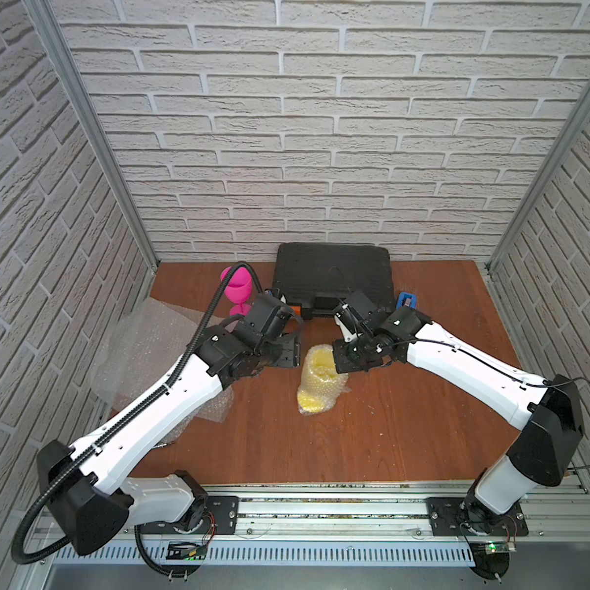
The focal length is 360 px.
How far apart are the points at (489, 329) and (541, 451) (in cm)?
69.2
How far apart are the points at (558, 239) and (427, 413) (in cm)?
58.6
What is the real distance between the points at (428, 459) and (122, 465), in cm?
68.1
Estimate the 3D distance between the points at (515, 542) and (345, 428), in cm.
39.9
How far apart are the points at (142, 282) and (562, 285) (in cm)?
126.2
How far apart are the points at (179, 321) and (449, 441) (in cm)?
80.0
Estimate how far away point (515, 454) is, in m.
0.48
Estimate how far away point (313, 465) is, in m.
0.83
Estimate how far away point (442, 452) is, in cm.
84.6
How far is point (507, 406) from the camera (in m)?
0.47
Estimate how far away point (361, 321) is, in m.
0.62
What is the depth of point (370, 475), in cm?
81.3
